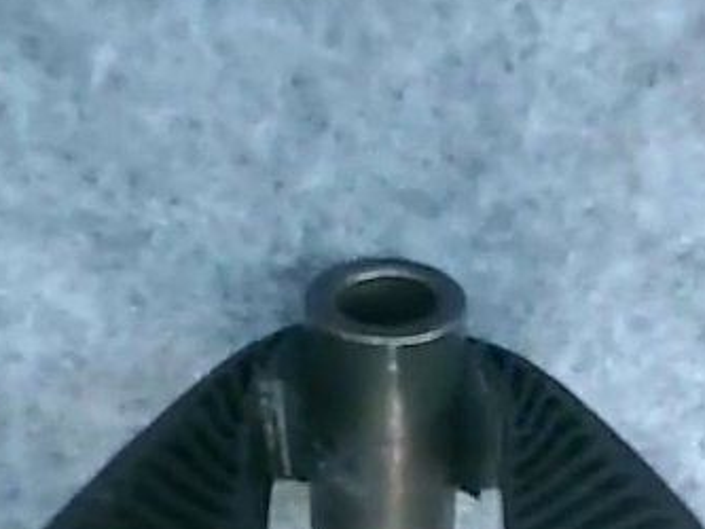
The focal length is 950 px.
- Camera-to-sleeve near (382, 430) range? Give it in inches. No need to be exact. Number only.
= 4
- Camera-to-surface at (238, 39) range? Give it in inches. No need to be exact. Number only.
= 4
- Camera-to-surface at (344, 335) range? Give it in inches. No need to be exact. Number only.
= 4
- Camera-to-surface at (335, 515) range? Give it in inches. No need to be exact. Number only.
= 5
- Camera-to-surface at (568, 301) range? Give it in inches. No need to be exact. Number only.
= 4
